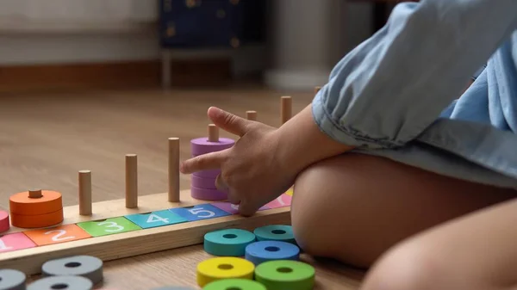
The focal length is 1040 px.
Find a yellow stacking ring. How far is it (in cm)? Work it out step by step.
Pixel: (224, 269)
Opposite edges: (197, 272), (254, 266)
Size in pixels = sqrt((254 - 197)^2 + (272 - 266)^2) = 57 px
Physical size: about 3.6 cm
Distance = focal length * physical size / size in pixels = 1040 * 3.6 / 57 = 65.7 cm
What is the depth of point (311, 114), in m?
0.661
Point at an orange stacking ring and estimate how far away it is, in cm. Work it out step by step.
Pixel: (36, 208)
Opposite edges: (10, 211), (62, 206)
Size in pixels = sqrt((62 - 10)^2 + (211 - 206)^2) = 52 px
Physical size: about 3.6 cm
Distance = focal length * physical size / size in pixels = 1040 * 3.6 / 52 = 72.0 cm
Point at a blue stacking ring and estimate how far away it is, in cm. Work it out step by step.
Pixel: (271, 251)
Opposite edges: (246, 252), (299, 250)
Size in pixels = sqrt((299 - 246)^2 + (252 - 250)^2) = 53 px
Physical size: about 3.5 cm
Distance = focal length * physical size / size in pixels = 1040 * 3.5 / 53 = 68.7 cm
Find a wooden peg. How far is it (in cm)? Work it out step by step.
Pixel: (173, 169)
Opposite edges: (173, 201), (174, 137)
Size in pixels = sqrt((174 - 173)^2 + (201 - 137)^2) = 64 px
Physical size: about 4.9 cm
Distance = focal length * physical size / size in pixels = 1040 * 4.9 / 64 = 79.6 cm
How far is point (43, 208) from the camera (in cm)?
70.8
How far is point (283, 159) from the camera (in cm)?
68.4
